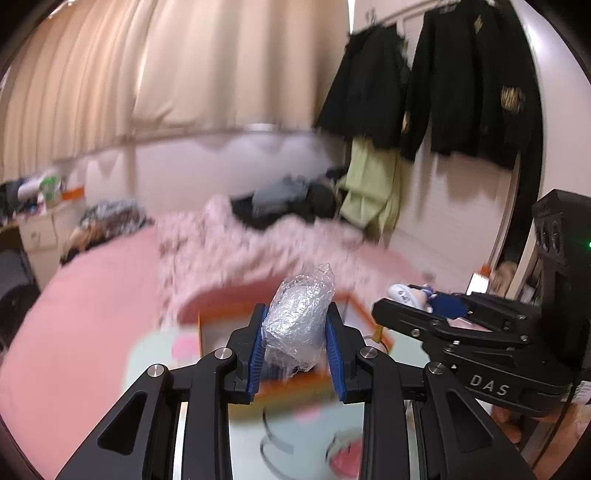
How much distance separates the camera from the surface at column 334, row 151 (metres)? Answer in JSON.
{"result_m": 1.433}
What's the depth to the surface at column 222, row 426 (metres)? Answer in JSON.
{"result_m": 0.045}
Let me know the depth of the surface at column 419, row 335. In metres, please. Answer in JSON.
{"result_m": 0.114}
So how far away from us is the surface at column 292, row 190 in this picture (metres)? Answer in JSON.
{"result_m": 1.192}
